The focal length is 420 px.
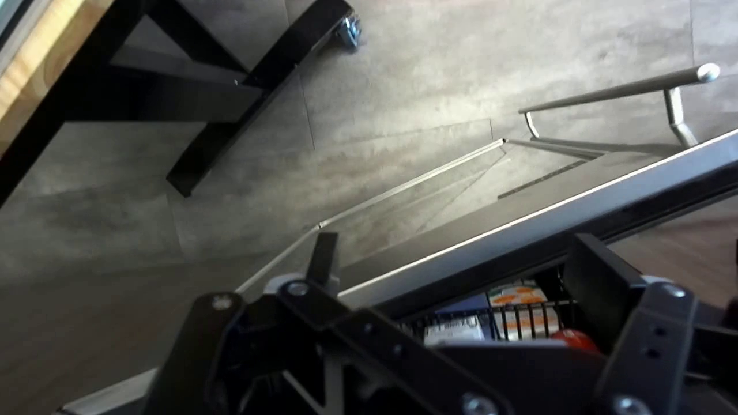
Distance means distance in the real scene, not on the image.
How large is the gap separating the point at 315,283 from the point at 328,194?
1.021m

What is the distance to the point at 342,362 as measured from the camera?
0.093 m

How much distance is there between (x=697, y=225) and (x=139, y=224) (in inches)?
52.73

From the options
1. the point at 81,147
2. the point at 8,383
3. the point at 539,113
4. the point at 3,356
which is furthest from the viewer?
the point at 81,147

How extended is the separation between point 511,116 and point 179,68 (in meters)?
0.740

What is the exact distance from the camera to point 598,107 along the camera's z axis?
996 mm

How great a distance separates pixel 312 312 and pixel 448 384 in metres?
0.042

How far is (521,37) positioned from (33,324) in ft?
4.109

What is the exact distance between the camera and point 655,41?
0.953m

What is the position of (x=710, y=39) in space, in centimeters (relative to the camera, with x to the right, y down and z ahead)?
(74.8, -37.6, 93.7)

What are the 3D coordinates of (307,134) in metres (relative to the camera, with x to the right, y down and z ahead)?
(-0.170, -0.197, 1.111)

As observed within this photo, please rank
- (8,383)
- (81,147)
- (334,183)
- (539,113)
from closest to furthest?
(8,383)
(539,113)
(334,183)
(81,147)

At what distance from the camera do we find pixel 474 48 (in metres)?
1.010

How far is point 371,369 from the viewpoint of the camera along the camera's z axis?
8.2 cm

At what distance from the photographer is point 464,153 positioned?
1.061m

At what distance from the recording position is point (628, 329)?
0.299ft

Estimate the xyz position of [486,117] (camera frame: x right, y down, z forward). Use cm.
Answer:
(28.1, -22.4, 103.7)

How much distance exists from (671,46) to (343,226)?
0.844 m

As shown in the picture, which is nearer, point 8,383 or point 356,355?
point 356,355

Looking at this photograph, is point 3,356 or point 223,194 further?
point 223,194

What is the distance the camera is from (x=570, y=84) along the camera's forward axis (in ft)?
3.265

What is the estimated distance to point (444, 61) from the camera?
102.6cm
